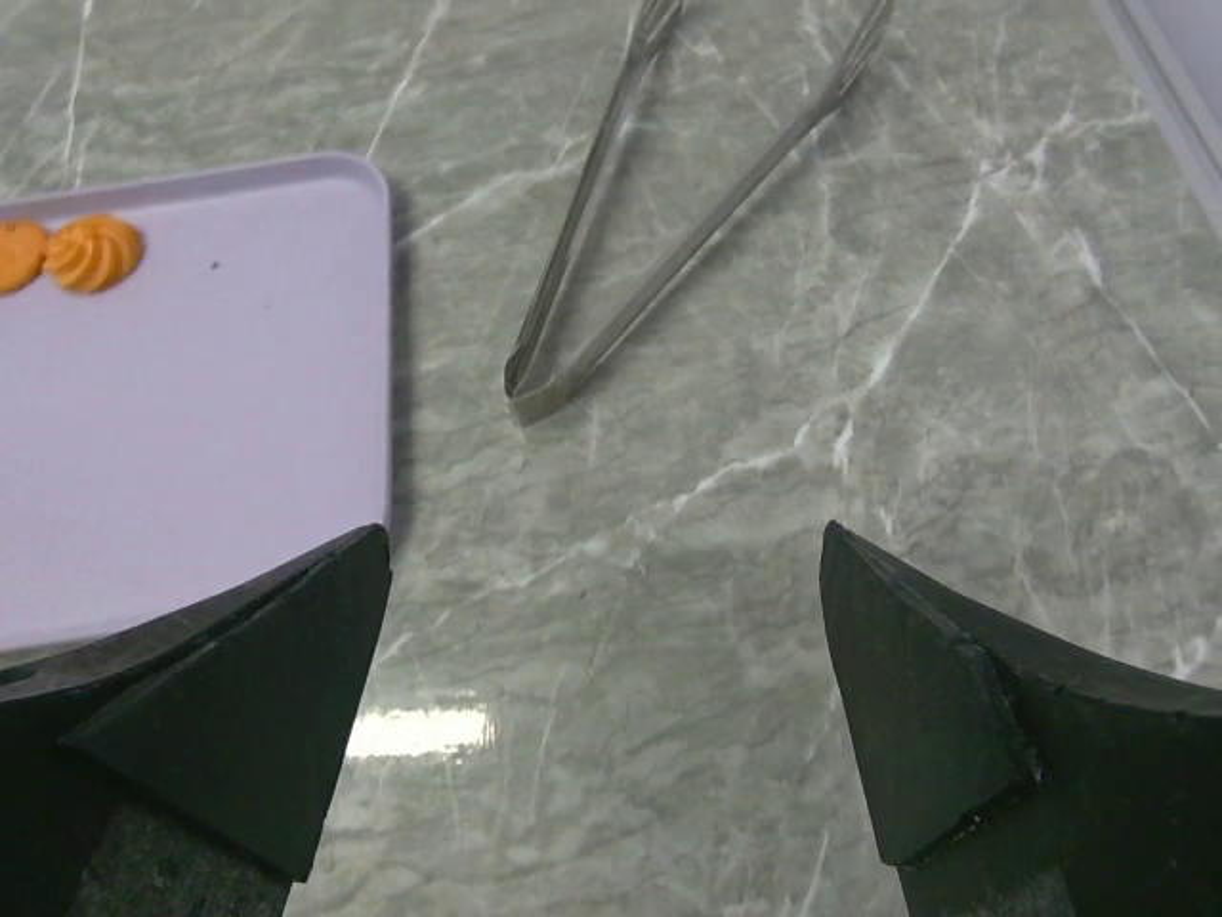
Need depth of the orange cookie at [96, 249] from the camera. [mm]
Maybe 332 millimetres.

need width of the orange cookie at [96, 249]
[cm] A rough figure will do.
roughly 4 centimetres

